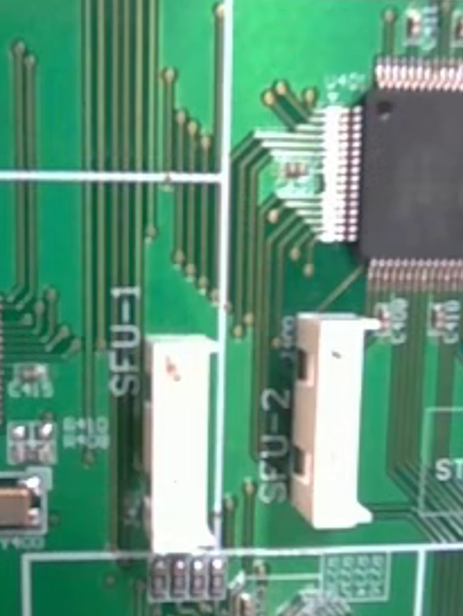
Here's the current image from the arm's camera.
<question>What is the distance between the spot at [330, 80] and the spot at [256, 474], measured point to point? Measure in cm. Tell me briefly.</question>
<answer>Approximately 2.5 centimetres.</answer>
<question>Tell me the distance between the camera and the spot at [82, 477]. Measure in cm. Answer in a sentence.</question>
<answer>Its depth is about 5.5 centimetres.</answer>
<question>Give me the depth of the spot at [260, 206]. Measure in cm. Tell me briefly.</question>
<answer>Maybe 5.6 centimetres.</answer>
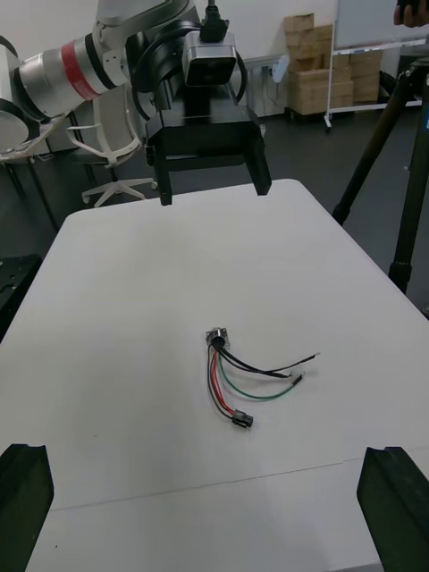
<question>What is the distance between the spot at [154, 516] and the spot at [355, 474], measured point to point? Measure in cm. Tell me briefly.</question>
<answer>Approximately 21.9 centimetres.</answer>
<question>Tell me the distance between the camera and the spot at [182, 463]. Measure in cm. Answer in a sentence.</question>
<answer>Its depth is about 40.9 centimetres.</answer>
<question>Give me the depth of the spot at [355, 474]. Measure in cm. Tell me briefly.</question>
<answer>Maybe 37.6 centimetres.</answer>
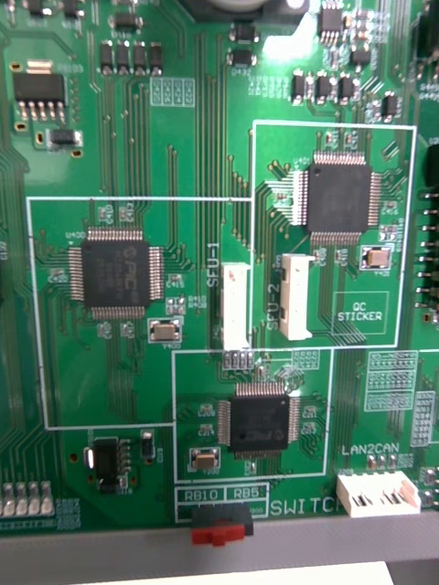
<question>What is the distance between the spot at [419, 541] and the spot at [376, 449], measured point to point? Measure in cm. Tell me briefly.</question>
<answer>Approximately 2.2 centimetres.</answer>
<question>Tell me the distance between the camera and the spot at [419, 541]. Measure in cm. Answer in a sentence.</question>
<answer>Its depth is about 6.8 centimetres.</answer>
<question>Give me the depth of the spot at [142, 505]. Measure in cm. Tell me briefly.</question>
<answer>Maybe 6.2 centimetres.</answer>
